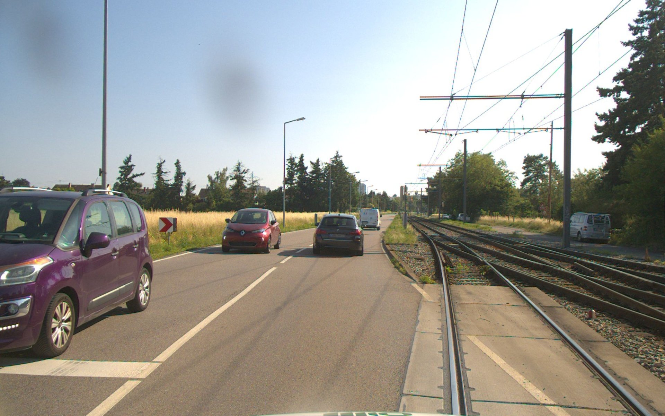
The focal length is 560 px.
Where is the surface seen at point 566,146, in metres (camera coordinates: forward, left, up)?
(29.00, -11.86, 2.89)

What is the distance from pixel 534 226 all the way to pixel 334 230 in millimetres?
49557

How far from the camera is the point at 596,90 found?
5601cm

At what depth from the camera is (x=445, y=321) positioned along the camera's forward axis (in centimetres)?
790

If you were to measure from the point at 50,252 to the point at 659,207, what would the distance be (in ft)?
106

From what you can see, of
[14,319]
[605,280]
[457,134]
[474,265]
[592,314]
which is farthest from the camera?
[457,134]

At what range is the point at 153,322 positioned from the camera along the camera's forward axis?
24.1 feet

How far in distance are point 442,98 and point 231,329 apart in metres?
24.8

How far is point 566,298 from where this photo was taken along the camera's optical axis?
1161 centimetres

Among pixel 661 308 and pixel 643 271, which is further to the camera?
pixel 643 271

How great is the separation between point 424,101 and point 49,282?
25880 mm

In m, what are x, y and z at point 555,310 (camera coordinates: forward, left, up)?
(9.05, -3.52, -1.63)

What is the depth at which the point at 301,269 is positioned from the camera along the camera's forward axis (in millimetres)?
14557

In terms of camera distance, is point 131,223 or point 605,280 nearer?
point 131,223

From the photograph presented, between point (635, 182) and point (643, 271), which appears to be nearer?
point (643, 271)

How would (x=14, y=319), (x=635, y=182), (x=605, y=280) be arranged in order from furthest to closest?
(x=635, y=182), (x=605, y=280), (x=14, y=319)

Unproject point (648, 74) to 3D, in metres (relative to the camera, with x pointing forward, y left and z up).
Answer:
(42.71, -23.73, 9.45)

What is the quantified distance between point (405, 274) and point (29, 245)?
10050 mm

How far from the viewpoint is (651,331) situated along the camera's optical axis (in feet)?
27.4

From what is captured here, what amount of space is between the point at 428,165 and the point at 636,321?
215ft

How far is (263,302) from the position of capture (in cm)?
917

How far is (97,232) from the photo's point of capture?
757 centimetres

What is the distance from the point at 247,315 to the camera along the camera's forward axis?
801 centimetres
